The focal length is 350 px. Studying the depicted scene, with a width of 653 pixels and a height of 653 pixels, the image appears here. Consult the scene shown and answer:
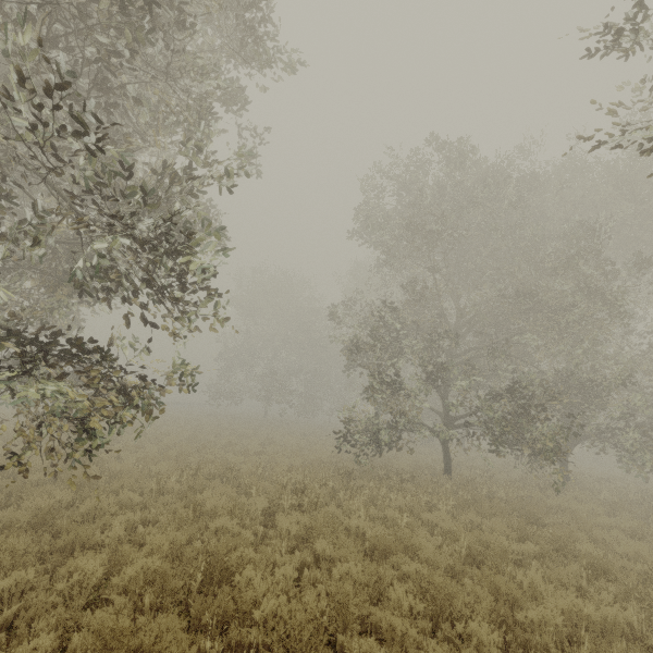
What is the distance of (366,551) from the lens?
24.0 ft

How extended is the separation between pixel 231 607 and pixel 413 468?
509 inches

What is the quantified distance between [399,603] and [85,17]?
9.01 metres

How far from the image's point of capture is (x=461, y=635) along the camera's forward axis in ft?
15.6

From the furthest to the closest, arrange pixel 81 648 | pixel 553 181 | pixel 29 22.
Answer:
pixel 553 181, pixel 29 22, pixel 81 648

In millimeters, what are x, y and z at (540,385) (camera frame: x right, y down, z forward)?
(7129, 1991, 11802)

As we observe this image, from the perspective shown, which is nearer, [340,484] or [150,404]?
[150,404]

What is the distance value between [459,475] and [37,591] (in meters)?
13.9

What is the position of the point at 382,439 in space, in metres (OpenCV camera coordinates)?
(1.99, 4.06, 12.54)

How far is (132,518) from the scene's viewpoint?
669 centimetres

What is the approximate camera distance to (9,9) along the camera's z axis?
212 inches

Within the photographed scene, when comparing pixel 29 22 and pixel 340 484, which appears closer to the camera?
pixel 29 22

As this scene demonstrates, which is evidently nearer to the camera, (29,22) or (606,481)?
(29,22)

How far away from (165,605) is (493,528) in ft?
24.0

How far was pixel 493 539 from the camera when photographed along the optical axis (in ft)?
24.2

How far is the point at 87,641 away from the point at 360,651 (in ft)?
9.56

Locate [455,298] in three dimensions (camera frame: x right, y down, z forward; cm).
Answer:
(607, -130, 1663)

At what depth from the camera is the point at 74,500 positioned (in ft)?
24.3

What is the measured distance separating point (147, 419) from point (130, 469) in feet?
17.6

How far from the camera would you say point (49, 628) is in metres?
3.81

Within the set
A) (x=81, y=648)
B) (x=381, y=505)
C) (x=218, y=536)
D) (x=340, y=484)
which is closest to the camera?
(x=81, y=648)

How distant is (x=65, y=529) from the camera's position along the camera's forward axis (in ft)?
19.1
